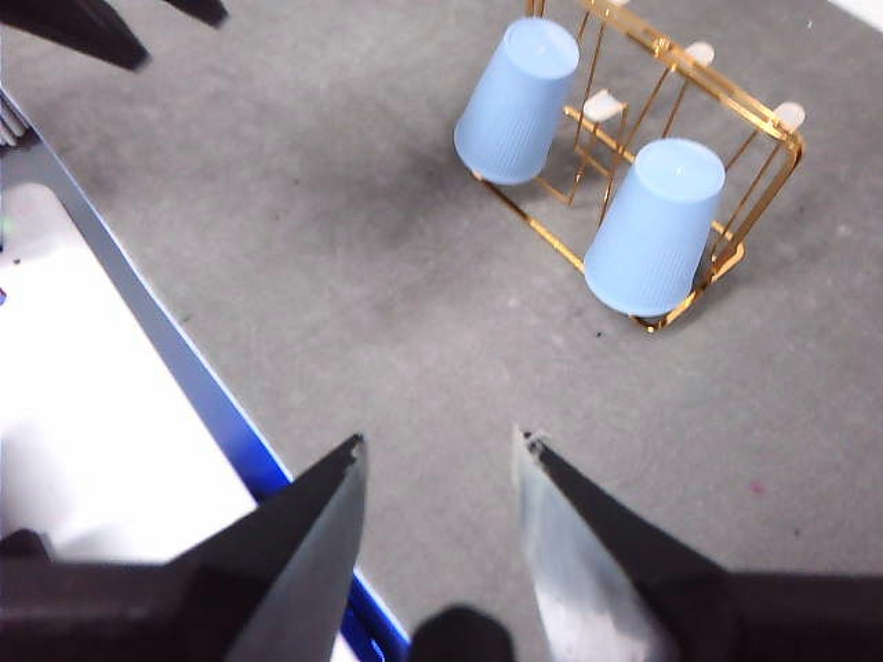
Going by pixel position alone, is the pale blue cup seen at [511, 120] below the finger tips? nope
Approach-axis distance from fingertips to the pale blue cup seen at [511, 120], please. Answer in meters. 0.372 meters
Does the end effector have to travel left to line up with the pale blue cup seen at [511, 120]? nope
